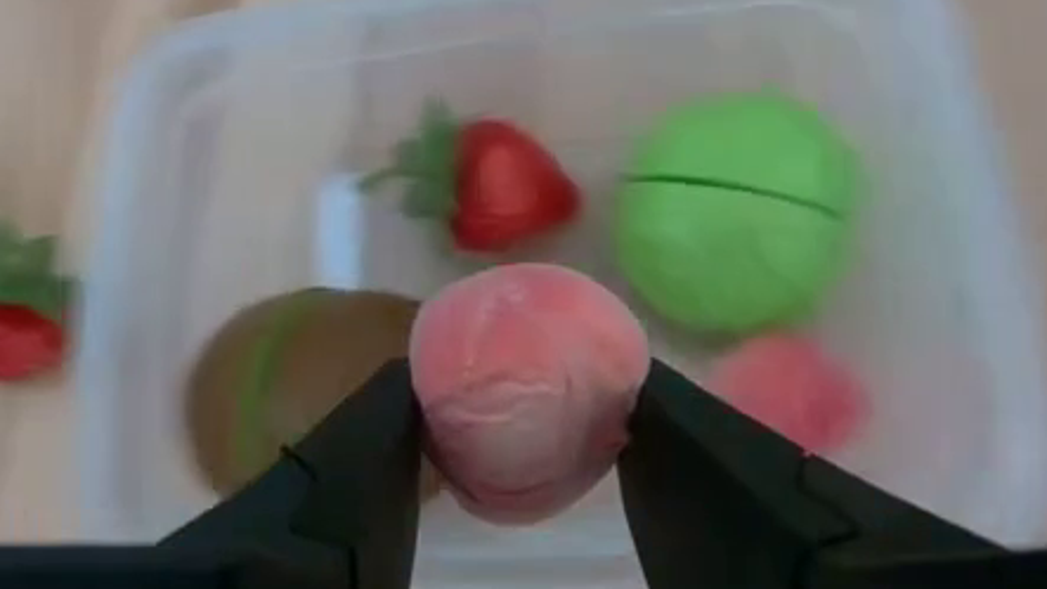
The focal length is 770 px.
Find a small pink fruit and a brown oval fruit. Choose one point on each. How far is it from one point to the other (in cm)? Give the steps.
Small pink fruit: at (528, 389), depth ≈ 9.3 cm
Brown oval fruit: at (303, 372), depth ≈ 15.0 cm
Offset across the image ≈ 3.8 cm
Depth offset = 15.0 − 9.3 = 5.7 cm
Total distance = √(offset across the image² + depth offset²) = √(3.8² + 5.7²) = 6.9 cm
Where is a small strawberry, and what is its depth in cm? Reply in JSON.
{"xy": [497, 183], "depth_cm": 17.3}
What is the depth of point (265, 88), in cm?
23.1
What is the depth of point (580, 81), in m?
0.209
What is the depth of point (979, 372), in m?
0.168
